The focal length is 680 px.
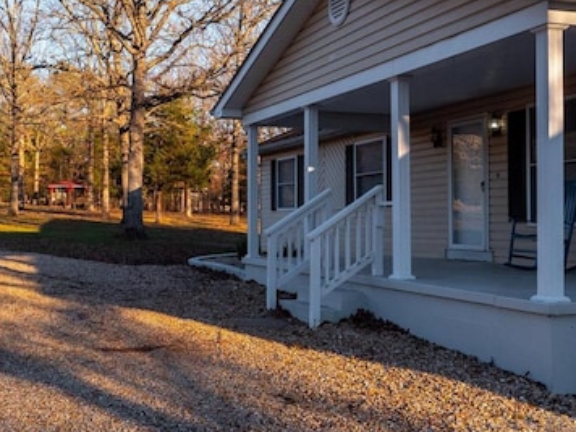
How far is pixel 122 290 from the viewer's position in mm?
9802

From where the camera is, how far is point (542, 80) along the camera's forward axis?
17.1 feet

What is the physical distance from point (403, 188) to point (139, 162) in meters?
11.0

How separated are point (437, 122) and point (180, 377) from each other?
238 inches

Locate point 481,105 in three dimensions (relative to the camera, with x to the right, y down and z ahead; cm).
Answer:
(243, -140, 898)

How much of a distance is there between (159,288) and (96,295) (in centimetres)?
114

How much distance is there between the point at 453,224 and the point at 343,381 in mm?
4907

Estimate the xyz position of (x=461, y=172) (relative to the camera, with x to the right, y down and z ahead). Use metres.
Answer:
(2.31, -0.59, 9.49)

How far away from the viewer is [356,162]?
11.8m

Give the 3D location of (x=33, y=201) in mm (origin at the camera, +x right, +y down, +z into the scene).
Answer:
(-19199, -1092, 49651)

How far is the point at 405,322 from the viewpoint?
6731 millimetres

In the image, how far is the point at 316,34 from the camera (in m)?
8.76

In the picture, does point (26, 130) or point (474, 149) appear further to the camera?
point (26, 130)

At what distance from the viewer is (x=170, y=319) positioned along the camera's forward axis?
751cm

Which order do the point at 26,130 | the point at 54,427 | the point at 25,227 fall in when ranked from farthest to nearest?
the point at 26,130, the point at 25,227, the point at 54,427

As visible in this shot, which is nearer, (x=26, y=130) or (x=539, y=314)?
(x=539, y=314)

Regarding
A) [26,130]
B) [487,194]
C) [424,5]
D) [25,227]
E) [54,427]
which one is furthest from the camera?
[26,130]

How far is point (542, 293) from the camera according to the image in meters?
5.17

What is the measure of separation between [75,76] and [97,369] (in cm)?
1566

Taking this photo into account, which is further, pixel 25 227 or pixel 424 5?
pixel 25 227

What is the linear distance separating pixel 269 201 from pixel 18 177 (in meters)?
16.1

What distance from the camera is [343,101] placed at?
8736 mm

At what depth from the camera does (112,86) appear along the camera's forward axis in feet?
56.0
